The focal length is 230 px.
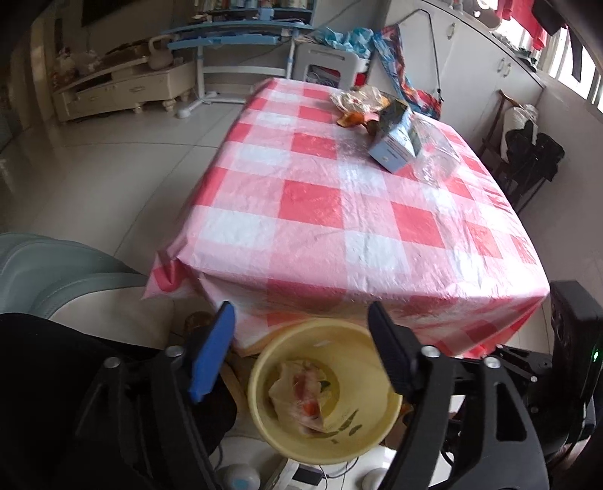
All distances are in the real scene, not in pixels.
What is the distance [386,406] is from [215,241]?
32.4 cm

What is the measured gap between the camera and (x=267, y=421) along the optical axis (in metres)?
0.284

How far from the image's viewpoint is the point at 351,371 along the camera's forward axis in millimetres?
411

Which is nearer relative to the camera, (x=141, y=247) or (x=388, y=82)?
(x=141, y=247)

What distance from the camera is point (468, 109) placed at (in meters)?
0.991

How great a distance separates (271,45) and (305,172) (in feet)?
4.788

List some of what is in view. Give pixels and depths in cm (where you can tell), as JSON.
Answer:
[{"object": "table", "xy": [339, 211], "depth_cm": 20.7}, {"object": "light blue carton", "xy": [396, 143], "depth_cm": 23.3}, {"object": "pale yellow bin", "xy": [264, 426], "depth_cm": 22.4}, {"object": "clear plastic bag", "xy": [437, 158]}, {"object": "crumpled wrapper", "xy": [302, 396], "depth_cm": 42.1}]

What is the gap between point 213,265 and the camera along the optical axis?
0.157m

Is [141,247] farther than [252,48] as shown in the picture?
No

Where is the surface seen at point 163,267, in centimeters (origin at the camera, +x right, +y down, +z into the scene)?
(-11.0, 1.8, 16.6)

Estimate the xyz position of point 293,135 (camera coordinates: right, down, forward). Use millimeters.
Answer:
(-8, -142, 280)

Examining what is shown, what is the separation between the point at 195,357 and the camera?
0.230ft

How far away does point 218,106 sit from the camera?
124.6cm

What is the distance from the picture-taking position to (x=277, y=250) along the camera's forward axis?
171mm

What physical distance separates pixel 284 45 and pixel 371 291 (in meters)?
1.560

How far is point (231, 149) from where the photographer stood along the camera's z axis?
23.9 centimetres

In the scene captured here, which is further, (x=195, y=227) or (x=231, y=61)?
(x=231, y=61)

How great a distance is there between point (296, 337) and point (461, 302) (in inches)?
9.37
